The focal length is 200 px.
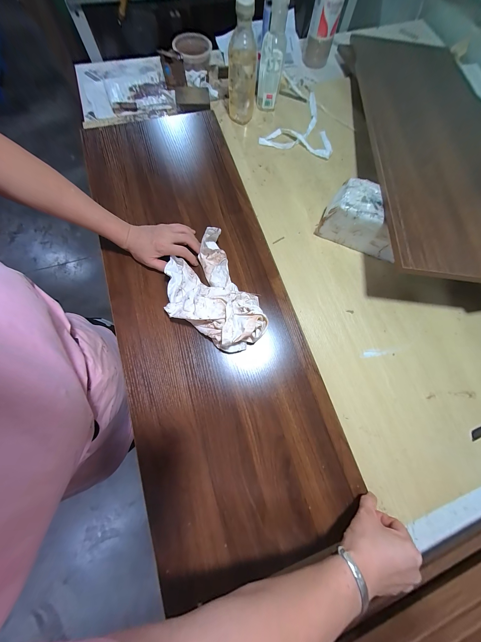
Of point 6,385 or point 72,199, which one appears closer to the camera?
point 6,385

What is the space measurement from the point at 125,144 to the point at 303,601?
87.6 centimetres

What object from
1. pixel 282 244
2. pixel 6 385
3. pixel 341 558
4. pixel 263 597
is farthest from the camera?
pixel 282 244

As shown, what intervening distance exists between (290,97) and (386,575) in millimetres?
1130

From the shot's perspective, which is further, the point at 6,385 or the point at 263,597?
the point at 263,597

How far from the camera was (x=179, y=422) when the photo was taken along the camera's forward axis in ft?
1.179

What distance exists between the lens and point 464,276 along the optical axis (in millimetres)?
360

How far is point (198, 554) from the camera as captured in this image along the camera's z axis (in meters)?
0.309

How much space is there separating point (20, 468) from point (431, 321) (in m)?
0.708

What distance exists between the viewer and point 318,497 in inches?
13.31

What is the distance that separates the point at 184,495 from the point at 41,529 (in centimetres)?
21.3

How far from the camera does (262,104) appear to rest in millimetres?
637

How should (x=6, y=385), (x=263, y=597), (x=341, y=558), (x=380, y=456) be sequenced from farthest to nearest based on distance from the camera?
(x=380, y=456) → (x=341, y=558) → (x=263, y=597) → (x=6, y=385)

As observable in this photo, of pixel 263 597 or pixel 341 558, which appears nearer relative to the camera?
pixel 263 597

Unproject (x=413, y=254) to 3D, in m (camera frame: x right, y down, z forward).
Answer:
(0.316, -0.121, 0.368)

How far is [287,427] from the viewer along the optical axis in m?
0.363

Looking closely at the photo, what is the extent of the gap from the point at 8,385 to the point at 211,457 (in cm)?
28.7

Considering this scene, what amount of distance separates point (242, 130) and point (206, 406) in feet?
2.535

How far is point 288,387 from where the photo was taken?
38.1cm

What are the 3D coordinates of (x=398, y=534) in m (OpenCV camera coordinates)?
(0.216, 0.292, 0.276)

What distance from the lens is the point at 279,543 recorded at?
12.76 inches

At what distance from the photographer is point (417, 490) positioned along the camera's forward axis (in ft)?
1.279

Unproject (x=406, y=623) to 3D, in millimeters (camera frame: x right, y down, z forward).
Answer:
(222, 403, 269)
